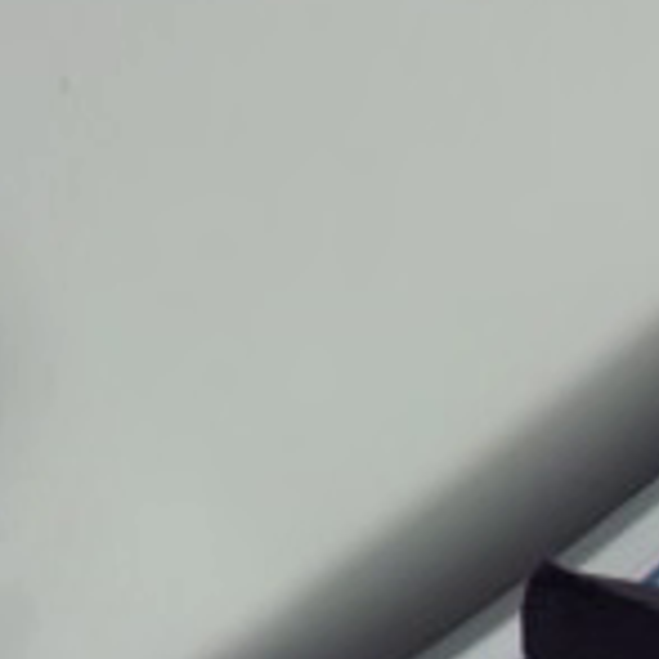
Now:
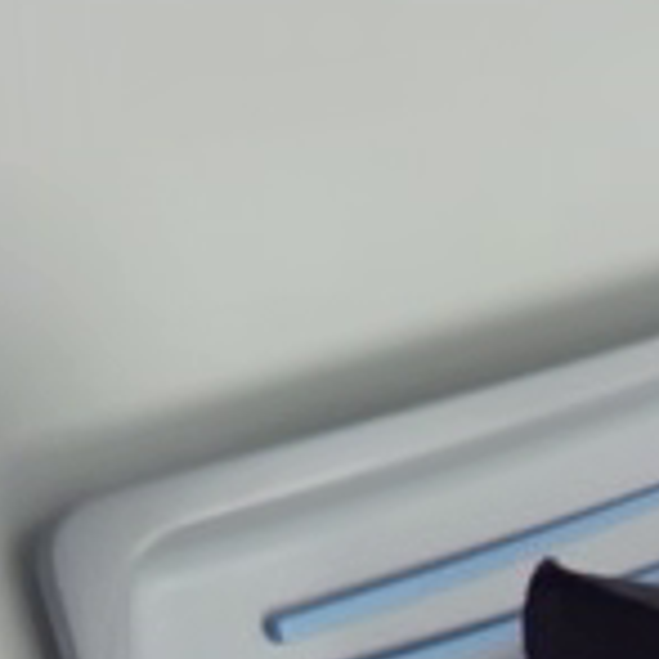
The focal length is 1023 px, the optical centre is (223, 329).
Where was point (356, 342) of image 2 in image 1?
[404, 509]
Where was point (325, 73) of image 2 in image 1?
[322, 206]
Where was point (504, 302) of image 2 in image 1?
[528, 417]
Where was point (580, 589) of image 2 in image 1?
on the gripper
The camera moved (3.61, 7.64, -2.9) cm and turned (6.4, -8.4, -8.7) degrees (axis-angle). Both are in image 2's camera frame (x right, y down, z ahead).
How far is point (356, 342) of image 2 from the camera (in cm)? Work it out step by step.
Same point in image 1: (404, 509)
Lens distortion: small
Corrected for the turn = (404, 509) rotated by (-6.4, 8.4, 8.7) degrees = (530, 678)
Shift in y = 678 − 342 = 336 px
Pixels from centre = 678 − 329 = 349 px
Depth = (focal length × move down − pixels from centre × move ahead) ÷ shift = (1023 × 7.64 − 349 × (-2.9)) ÷ 336 = (7815.72 − (-1012.1)) ÷ 336 = 8827.82 ÷ 336 = 26.3 cm
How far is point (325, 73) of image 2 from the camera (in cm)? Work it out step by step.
Same point in image 1: (322, 206)
Lens distortion: small
Corrected for the turn = (322, 206) rotated by (-6.4, 8.4, 8.7) degrees = (484, 347)
Shift in y = 347 − 73 = 274 px
Pixels from centre = 347 − 329 = 18 px
Depth = (focal length × move down − pixels from centre × move ahead) ÷ shift = (1023 × 7.64 − 18 × (-2.9)) ÷ 274 = (7815.72 − (-52.2)) ÷ 274 = 7867.92 ÷ 274 = 28.7 cm
